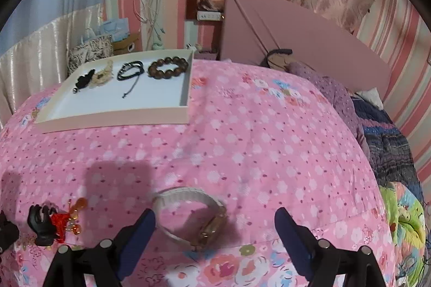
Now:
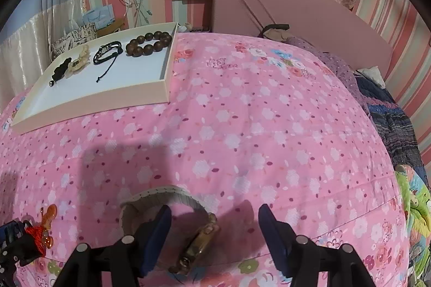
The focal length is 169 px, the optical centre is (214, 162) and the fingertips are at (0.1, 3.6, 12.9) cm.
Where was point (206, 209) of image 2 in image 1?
[218, 204]
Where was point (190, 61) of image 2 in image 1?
[204, 89]
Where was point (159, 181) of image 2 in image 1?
[181, 184]
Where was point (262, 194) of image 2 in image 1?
[258, 197]
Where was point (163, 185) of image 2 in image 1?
[185, 187]
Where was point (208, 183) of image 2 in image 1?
[219, 187]
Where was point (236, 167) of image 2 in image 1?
[239, 177]
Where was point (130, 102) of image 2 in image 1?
[156, 120]
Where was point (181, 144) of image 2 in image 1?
[199, 158]
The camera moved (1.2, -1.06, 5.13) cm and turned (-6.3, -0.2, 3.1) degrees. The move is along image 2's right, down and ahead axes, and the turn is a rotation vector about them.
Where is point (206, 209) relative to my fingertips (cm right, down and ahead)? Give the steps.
Match in image 1: (218, 204)
Lens distortion: small
Corrected for the turn = (218, 204) rotated by (6.3, 0.2, -3.1) degrees = (220, 184)
Disparity in y = 184 - 209 = -25 px
Pixels from centre = 184 - 162 = 22 px
Depth = (focal length * move down - pixels from centre * move ahead) / disparity = (169 * (-1.06) - 22 * 5.13) / (-25) = (-179.14 - 112.86) / (-25) = -292 / (-25) = 11.7 cm
Right of the camera ≈ -0.5 cm
Down from the camera ≈ 3.4 cm
Offset = (right, down, depth) - fingertips = (-0.5, 3.4, 11.7) - (0.1, 3.6, 12.9) = (-0.6, -0.2, -1.2) cm
Between the fingers? yes
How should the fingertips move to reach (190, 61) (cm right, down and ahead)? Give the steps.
Match in image 1: (204, 89)
Lens distortion: too large to triangulate
Estimated depth ≈ 21.9 cm
Right of the camera ≈ -3.6 cm
Down from the camera ≈ -15.1 cm
Offset = (right, down, depth) - fingertips = (-3.6, -15.1, 21.9) - (0.1, 3.6, 12.9) = (-3.7, -18.7, 9.0) cm
Between the fingers? no
